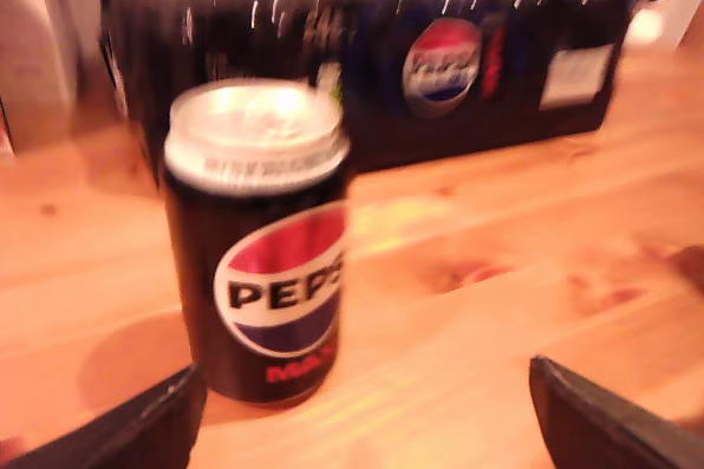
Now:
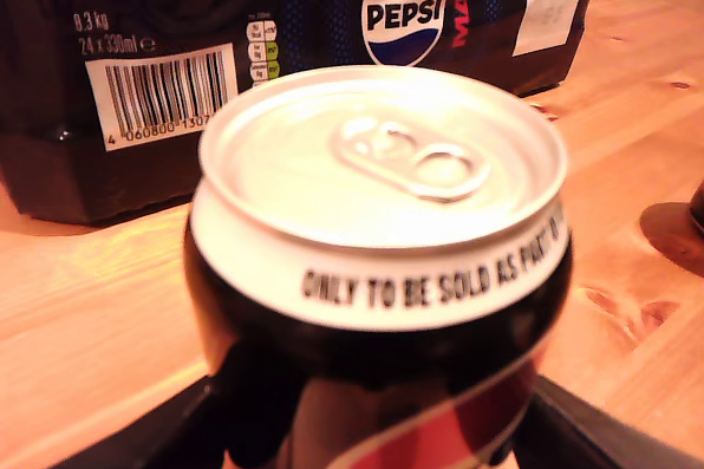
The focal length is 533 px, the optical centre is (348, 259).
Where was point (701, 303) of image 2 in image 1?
[668, 293]
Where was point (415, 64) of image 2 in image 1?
[453, 101]
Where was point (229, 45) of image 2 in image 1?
[306, 79]
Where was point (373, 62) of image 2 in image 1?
[417, 97]
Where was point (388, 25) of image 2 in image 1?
[429, 70]
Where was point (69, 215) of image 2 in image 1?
hidden
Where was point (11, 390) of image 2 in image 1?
[140, 283]
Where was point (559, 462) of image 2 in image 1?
on the gripper
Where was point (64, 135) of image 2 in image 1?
hidden
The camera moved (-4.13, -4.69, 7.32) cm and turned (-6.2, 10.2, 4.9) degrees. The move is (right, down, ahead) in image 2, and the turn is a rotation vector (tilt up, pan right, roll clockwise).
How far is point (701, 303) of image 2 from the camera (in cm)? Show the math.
In image 1: (668, 293)
Lens distortion: small
Without the rotation = (668, 293) rotated by (6.2, -10.2, -4.9) degrees = (550, 213)
Shift in x = 550 - 701 = -151 px
Pixels from centre = 550 - 348 = 202 px
Depth = (focal length * move right - pixels from centre * move ahead) / shift = (533 * (-4.13) - 202 * 7.32) / (-151) = (-2201.29 - 1478.64) / (-151) = -3679.93 / (-151) = 24.4 cm
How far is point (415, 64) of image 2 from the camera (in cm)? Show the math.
In image 1: (453, 101)
Lens distortion: small
Without the rotation = (453, 101) rotated by (6.2, -10.2, -4.9) degrees = (342, 35)
Shift in x = 342 - 415 = -73 px
Pixels from centre = 342 - 348 = -6 px
Depth = (focal length * move right - pixels from centre * move ahead) / shift = (533 * (-4.13) - (-6) * 7.32) / (-73) = (-2201.29 - (-43.92)) / (-73) = -2157.37 / (-73) = 29.6 cm
